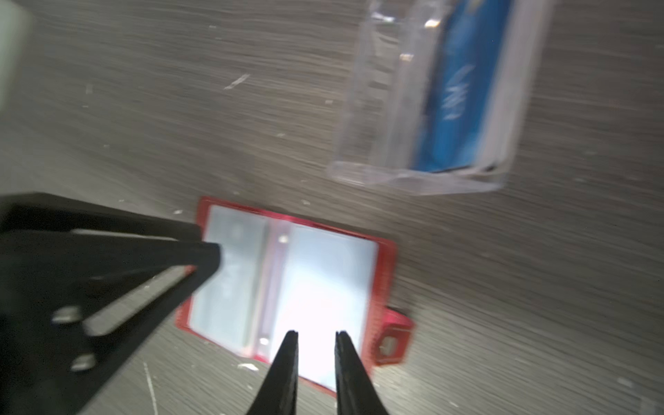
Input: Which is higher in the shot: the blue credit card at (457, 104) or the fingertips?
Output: the blue credit card at (457, 104)
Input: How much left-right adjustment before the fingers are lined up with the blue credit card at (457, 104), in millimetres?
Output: 61 millimetres right
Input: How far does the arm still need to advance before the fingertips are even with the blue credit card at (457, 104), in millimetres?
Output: 46 millimetres
